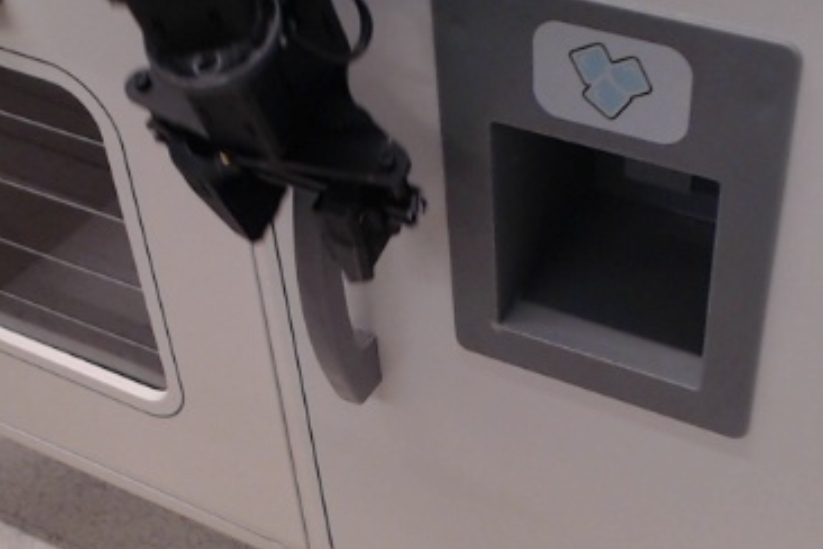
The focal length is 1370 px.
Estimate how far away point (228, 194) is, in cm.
46.1
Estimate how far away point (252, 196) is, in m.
0.476
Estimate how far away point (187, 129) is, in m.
0.431
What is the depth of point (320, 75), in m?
0.418
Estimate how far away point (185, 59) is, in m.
0.379
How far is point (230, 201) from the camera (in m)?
0.464
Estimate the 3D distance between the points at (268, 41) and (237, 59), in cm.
1.0
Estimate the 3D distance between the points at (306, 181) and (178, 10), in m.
0.085
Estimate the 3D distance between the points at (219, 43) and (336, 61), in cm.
5.8
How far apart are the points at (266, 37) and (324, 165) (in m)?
0.047
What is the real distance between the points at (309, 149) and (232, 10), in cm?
6.3
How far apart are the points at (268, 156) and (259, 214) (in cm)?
7.0
